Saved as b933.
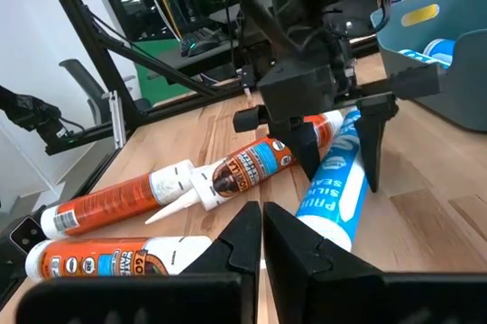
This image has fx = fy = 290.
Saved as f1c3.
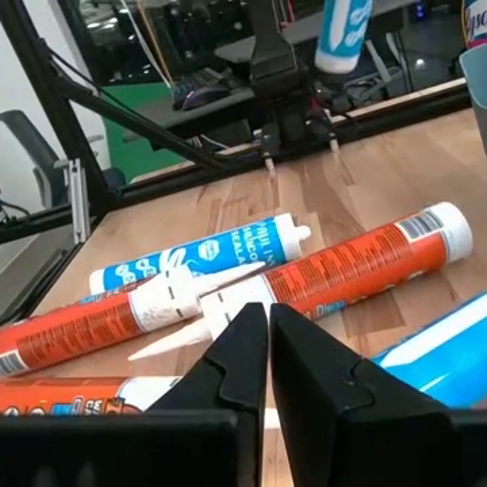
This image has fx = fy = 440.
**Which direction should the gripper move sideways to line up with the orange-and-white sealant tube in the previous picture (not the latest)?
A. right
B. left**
B. left

